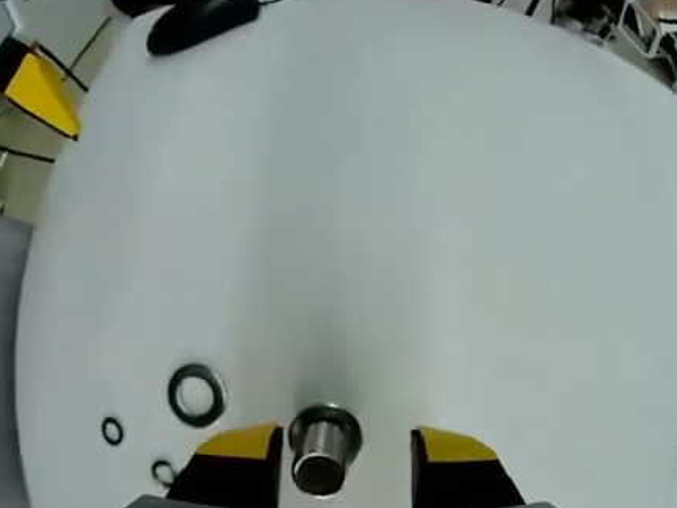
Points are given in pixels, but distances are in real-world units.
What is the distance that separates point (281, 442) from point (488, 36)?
0.351 metres

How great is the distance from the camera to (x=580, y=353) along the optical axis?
161 mm

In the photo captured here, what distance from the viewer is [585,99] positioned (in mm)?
230

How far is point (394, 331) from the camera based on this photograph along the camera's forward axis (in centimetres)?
16.6

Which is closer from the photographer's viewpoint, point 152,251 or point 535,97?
point 152,251

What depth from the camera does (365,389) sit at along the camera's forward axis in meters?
0.157

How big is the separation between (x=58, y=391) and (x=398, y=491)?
8.83 inches

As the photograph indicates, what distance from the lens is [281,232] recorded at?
0.599 ft

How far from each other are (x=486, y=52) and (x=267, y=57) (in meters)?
0.189

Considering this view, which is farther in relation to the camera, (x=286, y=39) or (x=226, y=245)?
(x=286, y=39)

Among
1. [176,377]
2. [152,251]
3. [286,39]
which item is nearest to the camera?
[176,377]

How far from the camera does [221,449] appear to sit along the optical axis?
76 mm

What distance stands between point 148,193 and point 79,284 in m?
0.078

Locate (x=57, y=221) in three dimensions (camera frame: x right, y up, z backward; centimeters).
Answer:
(-21.5, 3.2, -18.8)

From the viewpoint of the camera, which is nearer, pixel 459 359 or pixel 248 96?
pixel 459 359

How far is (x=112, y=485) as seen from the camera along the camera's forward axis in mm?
133

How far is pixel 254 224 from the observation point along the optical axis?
18.4 centimetres

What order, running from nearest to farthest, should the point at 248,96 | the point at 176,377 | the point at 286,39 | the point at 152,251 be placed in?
the point at 176,377 → the point at 152,251 → the point at 248,96 → the point at 286,39

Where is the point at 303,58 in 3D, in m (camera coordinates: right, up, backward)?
(-0.026, 0.153, -0.228)

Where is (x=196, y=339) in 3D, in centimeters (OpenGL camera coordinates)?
(-7.7, -4.5, -16.4)

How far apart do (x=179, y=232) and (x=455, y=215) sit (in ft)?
0.535

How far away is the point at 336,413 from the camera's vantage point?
14.3cm

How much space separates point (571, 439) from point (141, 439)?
0.259 meters
